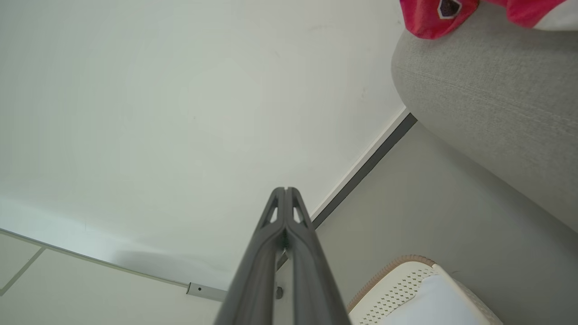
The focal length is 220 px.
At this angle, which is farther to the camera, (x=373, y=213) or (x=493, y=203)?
(x=373, y=213)

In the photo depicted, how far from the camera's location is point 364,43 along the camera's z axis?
56.9cm

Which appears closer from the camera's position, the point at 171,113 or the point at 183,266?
the point at 171,113

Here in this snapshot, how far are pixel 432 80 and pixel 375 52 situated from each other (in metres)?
0.372

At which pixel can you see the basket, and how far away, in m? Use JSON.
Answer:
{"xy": [397, 280], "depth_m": 0.441}

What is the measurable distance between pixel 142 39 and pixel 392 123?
2.403ft

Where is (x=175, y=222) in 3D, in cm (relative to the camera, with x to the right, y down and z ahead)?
(-45.4, 16.9, 89.0)

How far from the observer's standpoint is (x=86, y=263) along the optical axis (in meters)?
0.778

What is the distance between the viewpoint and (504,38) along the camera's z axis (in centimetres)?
18.7

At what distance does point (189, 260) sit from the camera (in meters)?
1.029

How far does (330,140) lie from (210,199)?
1.608 feet

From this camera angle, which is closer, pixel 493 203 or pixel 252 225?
pixel 493 203

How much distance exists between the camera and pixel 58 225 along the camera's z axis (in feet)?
2.845

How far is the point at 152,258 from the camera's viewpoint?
1012 mm

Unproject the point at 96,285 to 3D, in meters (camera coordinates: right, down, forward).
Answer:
(-0.672, 0.369, 0.750)

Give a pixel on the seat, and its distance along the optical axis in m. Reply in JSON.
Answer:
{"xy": [496, 113], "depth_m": 0.201}

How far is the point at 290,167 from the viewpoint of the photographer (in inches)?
30.35

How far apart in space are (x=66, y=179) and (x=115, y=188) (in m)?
0.164

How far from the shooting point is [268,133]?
69.6 cm
